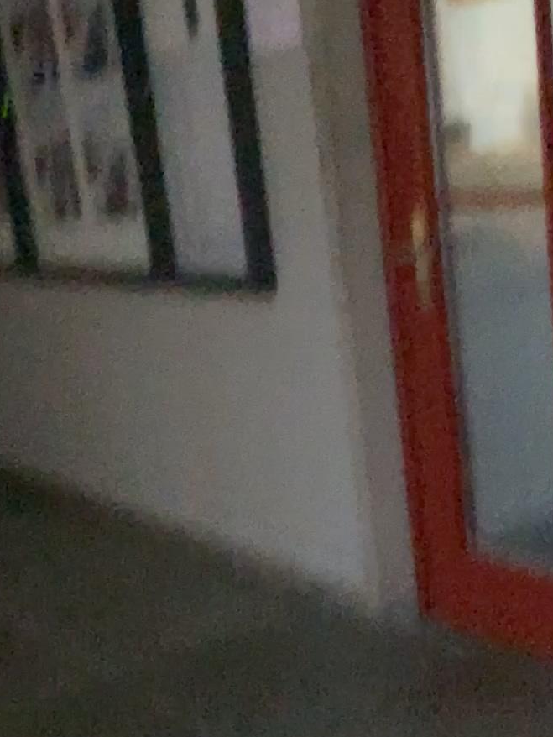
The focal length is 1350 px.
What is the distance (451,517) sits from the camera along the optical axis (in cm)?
341

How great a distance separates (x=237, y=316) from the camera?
3868 millimetres

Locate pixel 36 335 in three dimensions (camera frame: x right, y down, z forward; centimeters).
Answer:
(-88, -12, 496)

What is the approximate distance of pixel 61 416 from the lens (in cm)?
496

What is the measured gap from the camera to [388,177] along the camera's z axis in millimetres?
3297

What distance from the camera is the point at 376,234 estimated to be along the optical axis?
10.9ft

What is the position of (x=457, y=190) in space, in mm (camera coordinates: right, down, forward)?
(435, -426, 3271)

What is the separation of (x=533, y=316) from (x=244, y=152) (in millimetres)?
975

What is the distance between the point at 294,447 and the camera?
3.75 meters

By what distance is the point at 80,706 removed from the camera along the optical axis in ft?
11.0

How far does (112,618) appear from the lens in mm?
3937

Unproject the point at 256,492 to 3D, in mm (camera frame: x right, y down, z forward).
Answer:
(-58, 365, 3965)

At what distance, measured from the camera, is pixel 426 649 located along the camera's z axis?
134 inches
